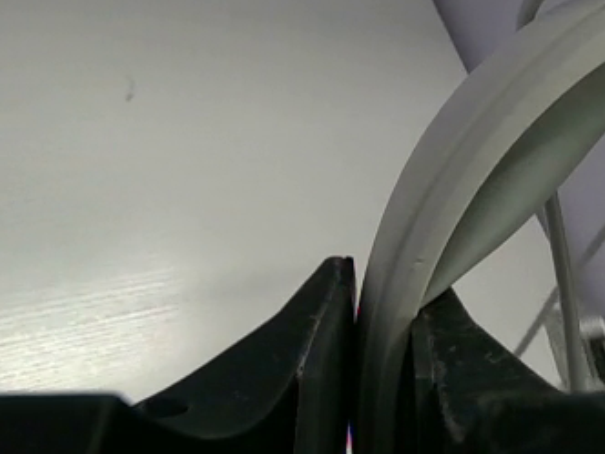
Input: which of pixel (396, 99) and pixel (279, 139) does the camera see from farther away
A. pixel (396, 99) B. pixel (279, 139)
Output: A
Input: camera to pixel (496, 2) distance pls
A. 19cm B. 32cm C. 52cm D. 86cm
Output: D
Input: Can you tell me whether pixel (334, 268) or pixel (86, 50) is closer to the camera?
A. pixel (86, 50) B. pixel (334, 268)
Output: B
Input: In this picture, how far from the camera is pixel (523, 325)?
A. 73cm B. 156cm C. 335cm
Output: A
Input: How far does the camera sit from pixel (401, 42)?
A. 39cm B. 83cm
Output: B
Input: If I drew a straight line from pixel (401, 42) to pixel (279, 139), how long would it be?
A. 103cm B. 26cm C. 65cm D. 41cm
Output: B
